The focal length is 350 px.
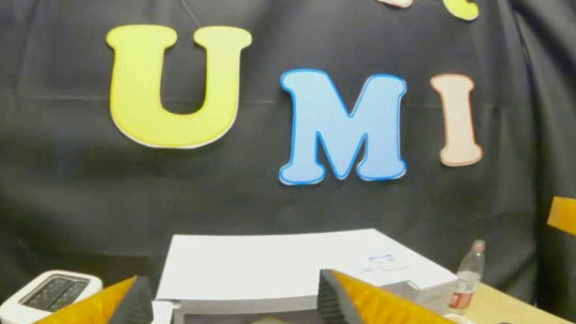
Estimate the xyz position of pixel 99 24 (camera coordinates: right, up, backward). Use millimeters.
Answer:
(-449, 376, -673)

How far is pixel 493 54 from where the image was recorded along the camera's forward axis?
1.026 meters

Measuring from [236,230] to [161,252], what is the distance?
19.3cm

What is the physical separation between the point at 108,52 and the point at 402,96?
79.2 centimetres

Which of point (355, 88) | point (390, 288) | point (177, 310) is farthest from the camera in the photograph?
point (355, 88)

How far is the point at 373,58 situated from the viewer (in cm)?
90.2

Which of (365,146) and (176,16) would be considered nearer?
(176,16)

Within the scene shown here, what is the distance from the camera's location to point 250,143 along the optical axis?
81.5 centimetres

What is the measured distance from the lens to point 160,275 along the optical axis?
75.0 centimetres

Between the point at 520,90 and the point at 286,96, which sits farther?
the point at 520,90

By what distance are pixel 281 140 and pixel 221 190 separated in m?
0.201

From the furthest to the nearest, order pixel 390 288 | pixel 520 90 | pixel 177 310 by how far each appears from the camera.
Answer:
pixel 520 90, pixel 390 288, pixel 177 310

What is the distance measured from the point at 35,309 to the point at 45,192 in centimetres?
35.5

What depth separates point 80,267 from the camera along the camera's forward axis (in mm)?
677

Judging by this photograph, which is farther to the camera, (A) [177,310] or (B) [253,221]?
(B) [253,221]

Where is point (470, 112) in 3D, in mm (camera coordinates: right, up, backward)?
(603, 162, -998)

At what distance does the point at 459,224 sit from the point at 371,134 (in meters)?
0.454

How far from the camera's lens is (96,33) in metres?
0.671

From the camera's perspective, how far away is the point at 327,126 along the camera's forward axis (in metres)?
0.864

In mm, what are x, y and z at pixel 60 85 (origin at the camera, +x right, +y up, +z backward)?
(-518, 192, -643)

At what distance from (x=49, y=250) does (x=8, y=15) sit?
0.683 meters

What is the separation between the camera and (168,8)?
0.737 metres

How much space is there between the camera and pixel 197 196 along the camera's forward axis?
781 millimetres
